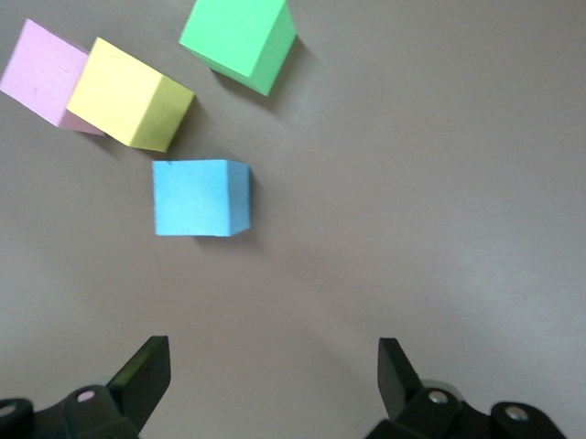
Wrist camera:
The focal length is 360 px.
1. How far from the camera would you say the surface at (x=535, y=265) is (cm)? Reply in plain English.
That's 30.7 centimeters.
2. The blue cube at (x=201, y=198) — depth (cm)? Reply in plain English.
Roughly 27.3 centimeters.
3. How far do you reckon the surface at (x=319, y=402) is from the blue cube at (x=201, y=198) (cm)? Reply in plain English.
Straight line: 23.0 centimeters.
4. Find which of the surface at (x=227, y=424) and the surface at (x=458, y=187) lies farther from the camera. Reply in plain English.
The surface at (x=227, y=424), I'd say.
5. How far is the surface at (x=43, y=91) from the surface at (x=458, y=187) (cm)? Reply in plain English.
Roughly 35.1 centimeters.
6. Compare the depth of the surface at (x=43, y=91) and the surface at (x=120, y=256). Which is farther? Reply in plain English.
The surface at (x=120, y=256), by depth.
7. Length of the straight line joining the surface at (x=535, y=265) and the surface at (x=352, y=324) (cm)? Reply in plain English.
It's about 16.8 centimeters.
